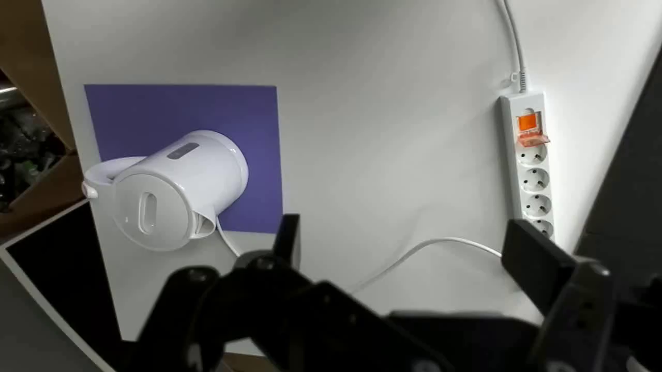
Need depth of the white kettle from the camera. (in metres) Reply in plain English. Depth: 0.507 m.
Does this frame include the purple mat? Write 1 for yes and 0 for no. 1
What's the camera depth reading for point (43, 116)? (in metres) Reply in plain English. It's roughly 0.945 m from the lens.
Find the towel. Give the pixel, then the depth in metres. The camera can't see the towel from here.
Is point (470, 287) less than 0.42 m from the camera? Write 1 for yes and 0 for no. 0
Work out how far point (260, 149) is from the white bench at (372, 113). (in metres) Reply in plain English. I'd say 0.194 m.
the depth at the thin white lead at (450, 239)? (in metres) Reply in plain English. Depth: 0.652 m.
